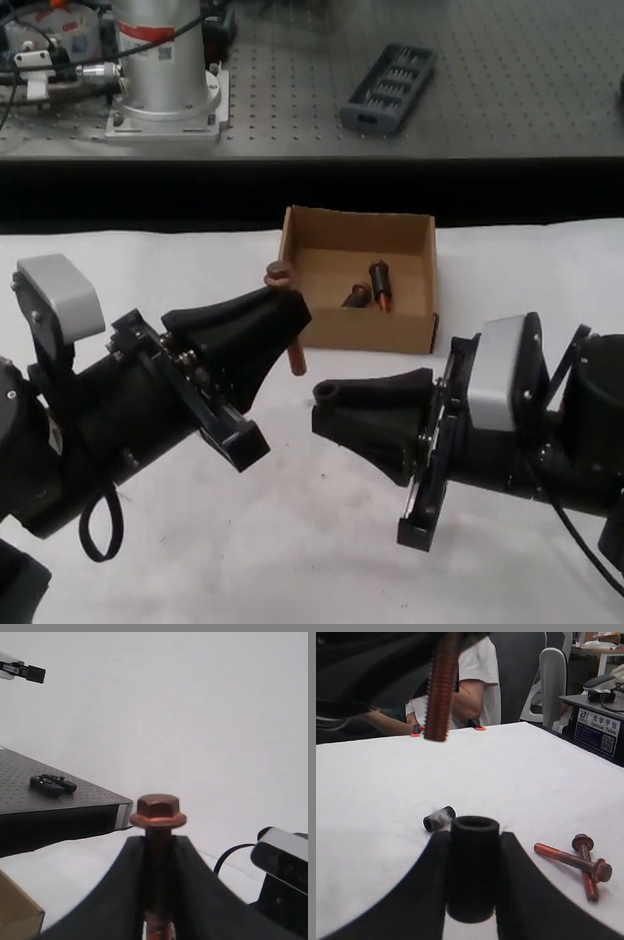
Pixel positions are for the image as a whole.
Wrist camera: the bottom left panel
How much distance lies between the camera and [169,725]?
86.5 cm

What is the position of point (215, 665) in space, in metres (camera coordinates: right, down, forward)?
(0.157, -0.307, 0.795)

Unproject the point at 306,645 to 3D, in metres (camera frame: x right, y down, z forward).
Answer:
(0.338, -0.311, 0.693)

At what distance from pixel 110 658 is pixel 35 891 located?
73.5 cm

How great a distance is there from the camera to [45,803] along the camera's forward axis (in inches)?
26.52

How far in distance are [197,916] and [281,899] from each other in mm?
182

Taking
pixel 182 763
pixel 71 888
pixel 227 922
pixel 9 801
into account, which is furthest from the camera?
pixel 182 763

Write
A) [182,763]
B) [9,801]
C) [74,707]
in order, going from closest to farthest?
[9,801] → [182,763] → [74,707]

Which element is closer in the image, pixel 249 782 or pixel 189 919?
pixel 189 919

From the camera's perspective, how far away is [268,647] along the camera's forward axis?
28.83 inches

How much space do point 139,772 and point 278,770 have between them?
0.38 m

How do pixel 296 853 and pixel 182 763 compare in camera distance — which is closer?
pixel 296 853

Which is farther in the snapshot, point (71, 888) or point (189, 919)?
point (71, 888)

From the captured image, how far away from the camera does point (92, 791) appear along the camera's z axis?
0.89 metres

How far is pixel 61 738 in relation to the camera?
107.3cm

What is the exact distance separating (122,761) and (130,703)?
17.5 centimetres

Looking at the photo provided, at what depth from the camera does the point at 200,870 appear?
9.0 centimetres

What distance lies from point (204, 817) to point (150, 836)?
72.7cm

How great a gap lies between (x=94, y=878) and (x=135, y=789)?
0.42m

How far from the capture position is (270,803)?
74.0 cm

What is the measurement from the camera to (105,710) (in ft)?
3.19

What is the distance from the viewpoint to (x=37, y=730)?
1132 millimetres

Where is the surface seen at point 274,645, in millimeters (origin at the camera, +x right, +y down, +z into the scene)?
(278, -326, 726)
